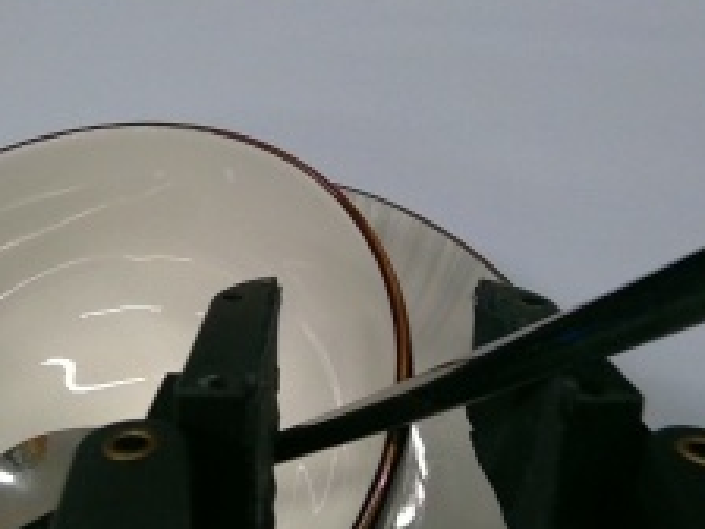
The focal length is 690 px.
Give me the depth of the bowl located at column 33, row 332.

5.7 inches from the camera.

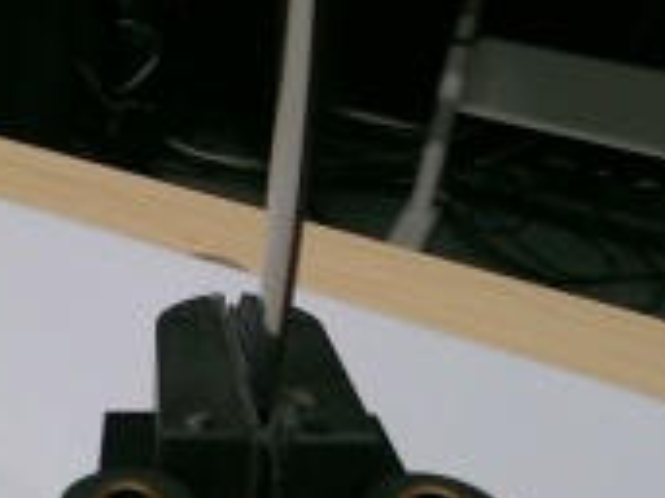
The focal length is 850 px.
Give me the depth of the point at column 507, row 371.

15.9 inches from the camera.

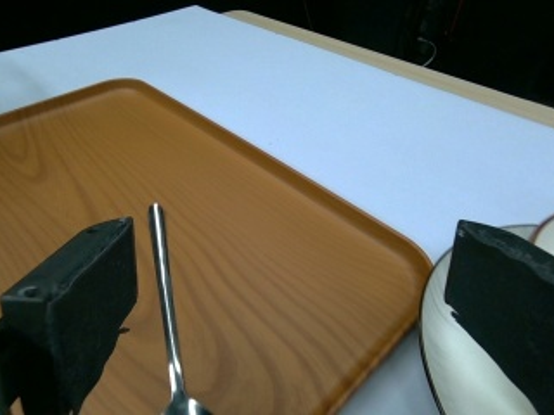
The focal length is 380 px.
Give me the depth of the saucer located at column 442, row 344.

6.8 inches from the camera.

